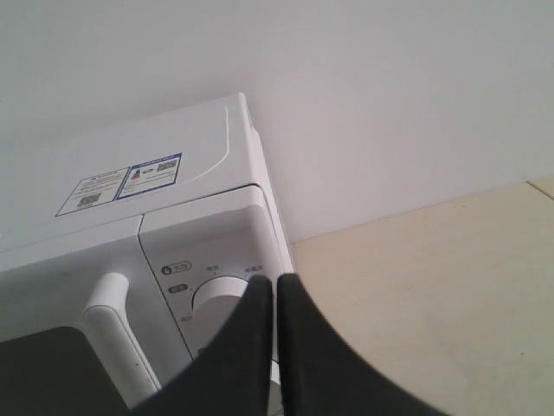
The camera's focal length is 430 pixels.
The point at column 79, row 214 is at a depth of 0.321 metres.
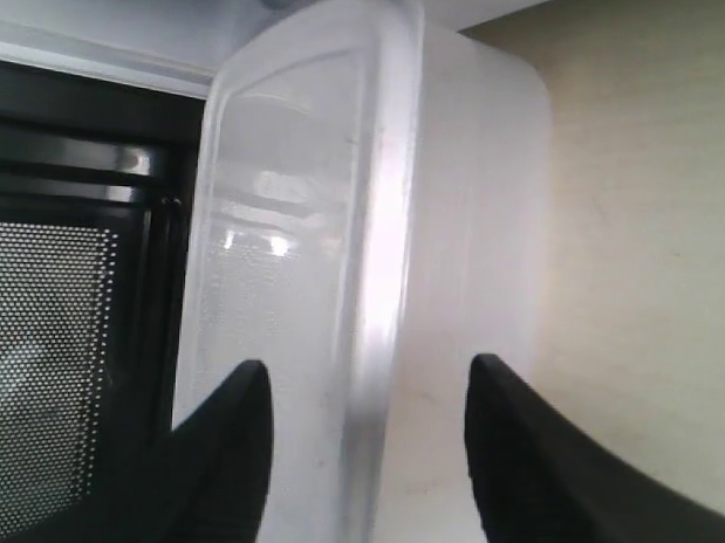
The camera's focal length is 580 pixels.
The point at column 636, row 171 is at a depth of 0.148 metres.
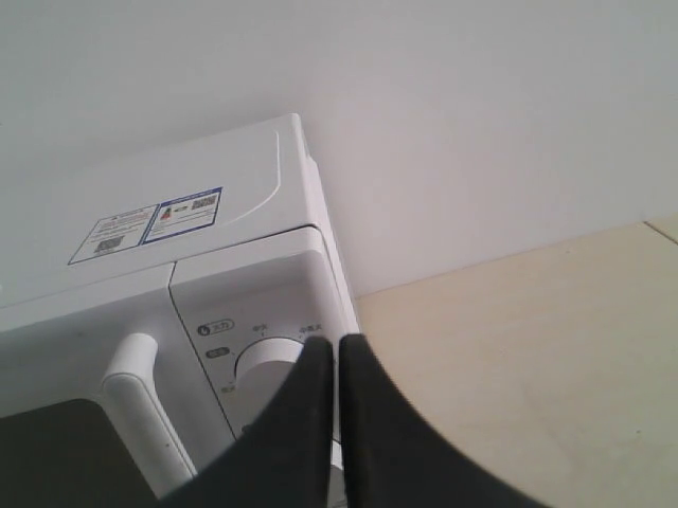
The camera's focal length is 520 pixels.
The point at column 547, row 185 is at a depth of 0.641 metres.
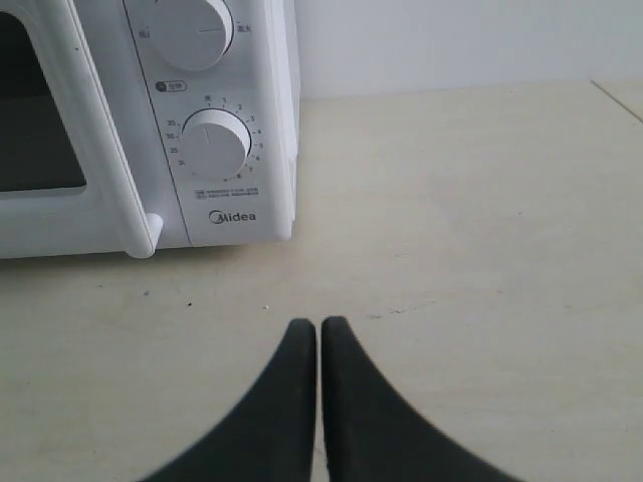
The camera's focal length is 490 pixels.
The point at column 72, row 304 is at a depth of 0.383 metres.
